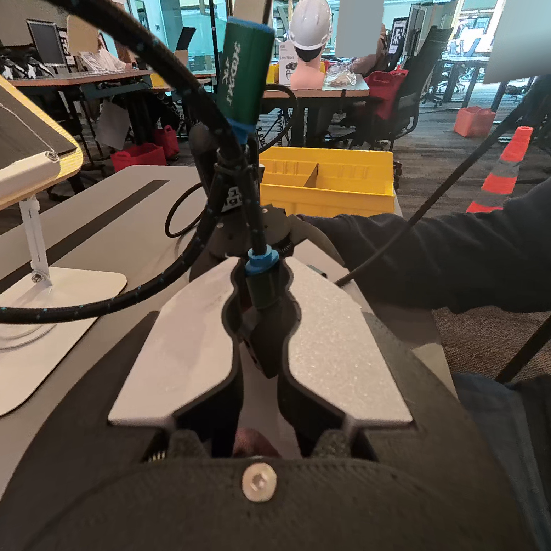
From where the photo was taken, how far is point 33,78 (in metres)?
1.894

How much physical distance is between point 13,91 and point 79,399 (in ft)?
1.508

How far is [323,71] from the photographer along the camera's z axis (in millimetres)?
1734

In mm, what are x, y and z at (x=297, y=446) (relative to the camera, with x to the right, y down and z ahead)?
(19, 144, 236)

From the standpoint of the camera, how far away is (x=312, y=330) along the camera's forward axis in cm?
8.6

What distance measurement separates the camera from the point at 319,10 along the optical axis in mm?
1374

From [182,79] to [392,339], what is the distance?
0.288ft

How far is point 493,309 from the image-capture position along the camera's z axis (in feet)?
4.447

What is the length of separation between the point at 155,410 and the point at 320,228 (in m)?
0.281

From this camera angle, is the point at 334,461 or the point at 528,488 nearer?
the point at 334,461

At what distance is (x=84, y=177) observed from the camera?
8.995 ft

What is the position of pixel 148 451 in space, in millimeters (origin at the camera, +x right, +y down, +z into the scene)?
(-26, 36, 55)

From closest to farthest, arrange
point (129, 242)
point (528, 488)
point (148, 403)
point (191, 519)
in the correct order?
point (191, 519), point (148, 403), point (528, 488), point (129, 242)

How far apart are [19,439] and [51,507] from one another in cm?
28.7

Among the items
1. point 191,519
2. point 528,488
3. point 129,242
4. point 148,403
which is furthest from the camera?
point 129,242

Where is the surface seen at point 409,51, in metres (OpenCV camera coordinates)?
(1.113, -1.870, 2.514)

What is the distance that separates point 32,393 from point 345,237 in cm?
36.2

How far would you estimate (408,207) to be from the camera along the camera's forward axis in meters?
2.269

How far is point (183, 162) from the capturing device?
10.735 ft

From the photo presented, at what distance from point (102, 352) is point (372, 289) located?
327 millimetres

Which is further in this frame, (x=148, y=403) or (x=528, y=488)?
(x=528, y=488)

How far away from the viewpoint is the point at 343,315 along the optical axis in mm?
92

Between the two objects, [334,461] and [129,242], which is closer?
[334,461]
